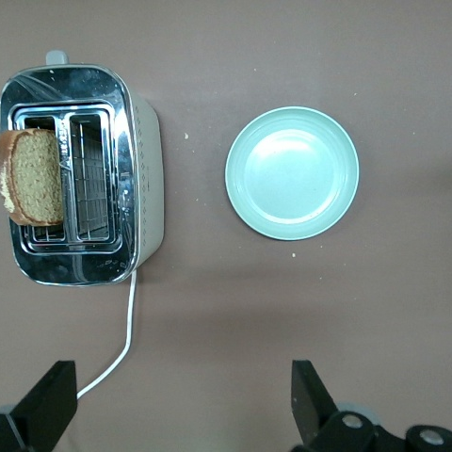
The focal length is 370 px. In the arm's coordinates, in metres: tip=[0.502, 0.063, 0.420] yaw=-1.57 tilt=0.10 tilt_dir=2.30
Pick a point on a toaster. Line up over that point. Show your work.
Toaster: at (105, 127)
Spot straight below the gripper: (222, 227)
Offset right in the image ~ -0.119 m
Offset up in the image ~ 0.137 m
Image right, in the arm's axes = (cos(yaw), sin(yaw)) = (cos(-1.57), sin(-1.57)) = (0.001, -1.000)
Image up, in the arm's axes = (-sin(yaw), cos(yaw)) = (1.000, 0.001)
Move = offset right * image right + offset up * image up = -0.119 * (0.001, -1.000) + 0.137 * (1.000, 0.001) = (0.137, 0.119) m
Target = tip + move = (0.502, 0.063) + (0.137, 0.119) = (0.639, 0.182) m
Distance to move = sqrt(0.137**2 + 0.119**2) = 0.181 m
Lined up to begin with (within 0.02 m)? 0.181 >= 0.02, so no
